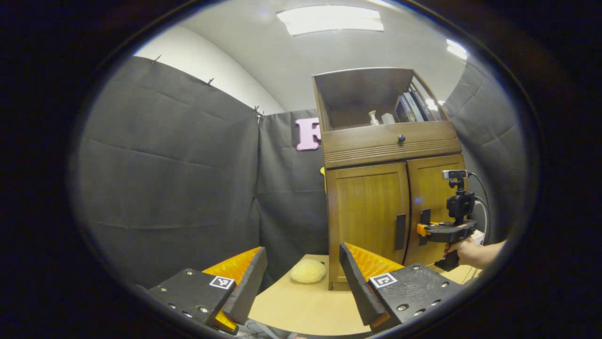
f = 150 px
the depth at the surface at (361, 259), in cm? ~9.7 cm
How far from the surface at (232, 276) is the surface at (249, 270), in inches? ~0.6 in
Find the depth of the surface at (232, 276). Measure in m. ~0.073 m
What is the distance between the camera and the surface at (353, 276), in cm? ~7.8 cm
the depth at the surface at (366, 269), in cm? ~8.1 cm
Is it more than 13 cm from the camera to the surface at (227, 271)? no
